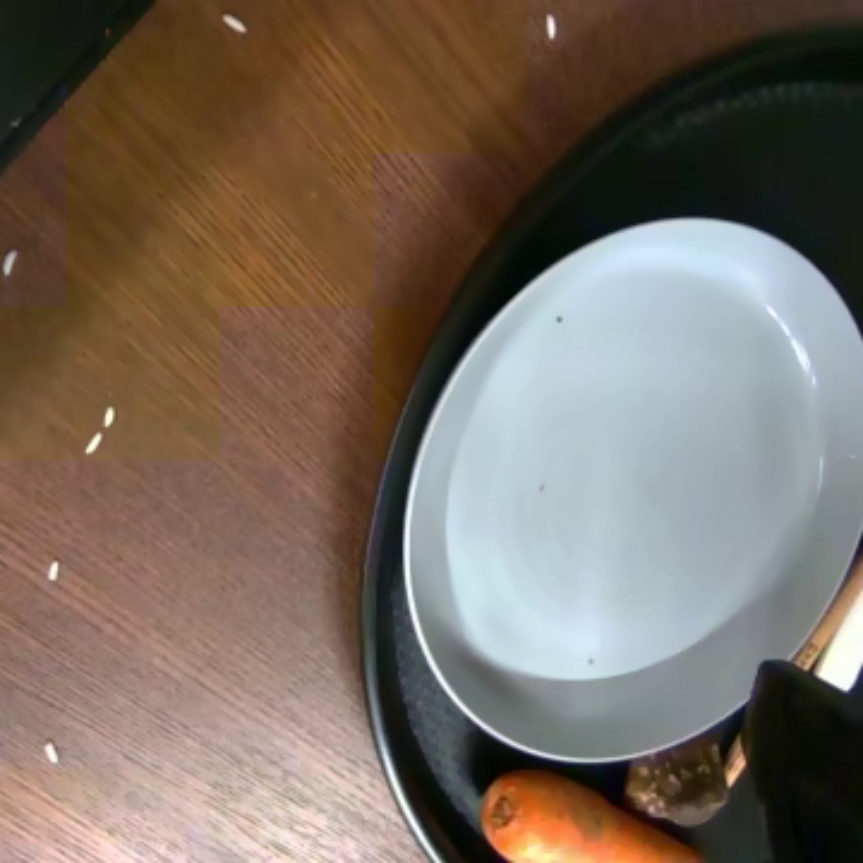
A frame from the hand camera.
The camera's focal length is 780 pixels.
Q1. How wide is the white plate, so I know how far to open the claw in inches? Return JSON.
A1. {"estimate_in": 7.5}

Q2. Distance between the orange carrot at pixel (552, 823) and the white plate at pixel (643, 483) please
Measure in inches. Return JSON.
A2. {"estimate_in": 4.8}

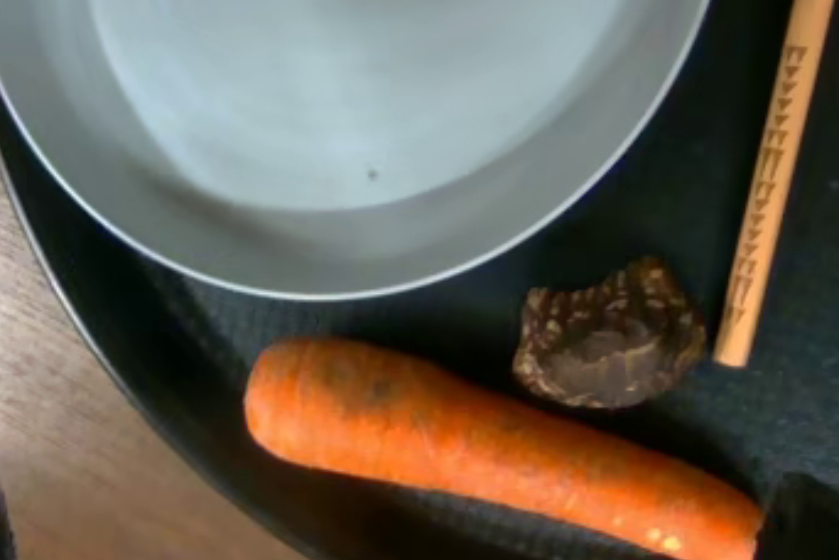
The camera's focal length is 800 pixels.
Q3. How wide is the brown food scrap, so I know how far to open the claw in inches? Return JSON.
A3. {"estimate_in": 1.1}

Q4. Distance between the chopstick at pixel (786, 128) and the orange carrot at pixel (359, 411) please
Measure in inches. Return JSON.
A4. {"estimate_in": 4.5}

